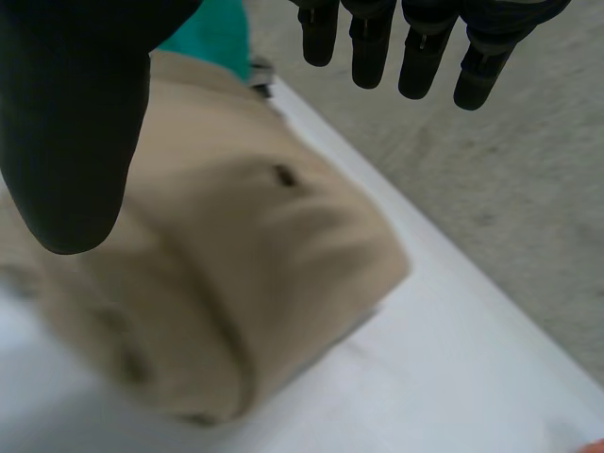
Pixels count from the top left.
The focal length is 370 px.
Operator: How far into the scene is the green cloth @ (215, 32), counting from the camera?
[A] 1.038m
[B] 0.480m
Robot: [B]
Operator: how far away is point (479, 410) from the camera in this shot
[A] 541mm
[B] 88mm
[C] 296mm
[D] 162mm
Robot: [C]
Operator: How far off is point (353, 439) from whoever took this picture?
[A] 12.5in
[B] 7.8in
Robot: [B]
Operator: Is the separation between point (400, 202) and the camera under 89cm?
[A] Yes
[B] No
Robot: [A]
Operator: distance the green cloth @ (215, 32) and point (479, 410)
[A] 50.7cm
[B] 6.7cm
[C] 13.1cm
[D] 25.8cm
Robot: [A]
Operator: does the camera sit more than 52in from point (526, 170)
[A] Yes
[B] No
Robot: [B]
